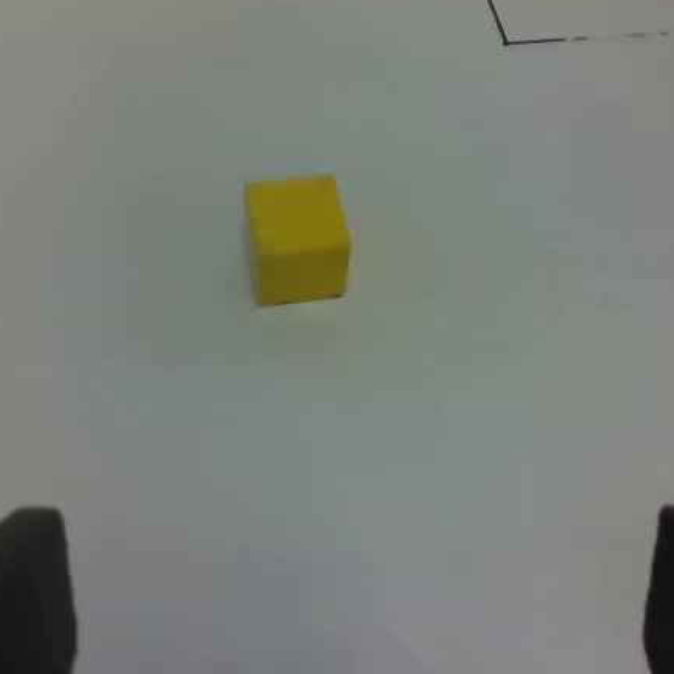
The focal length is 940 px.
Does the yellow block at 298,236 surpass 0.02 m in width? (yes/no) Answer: Yes
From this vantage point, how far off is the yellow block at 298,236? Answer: Roughly 15.1 in
